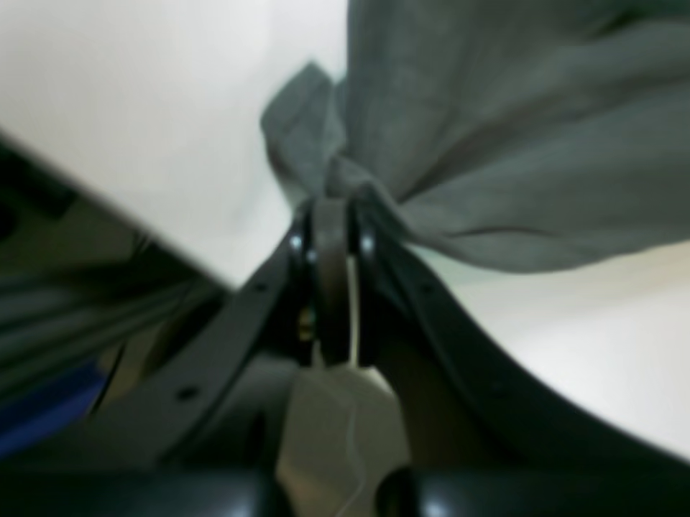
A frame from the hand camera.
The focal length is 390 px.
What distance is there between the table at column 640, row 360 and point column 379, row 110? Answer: 16.5 centimeters
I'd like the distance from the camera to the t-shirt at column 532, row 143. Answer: 15.6 centimeters
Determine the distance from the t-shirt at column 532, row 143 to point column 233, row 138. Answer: 12.5 centimeters
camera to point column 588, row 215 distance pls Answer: 15.4 centimeters
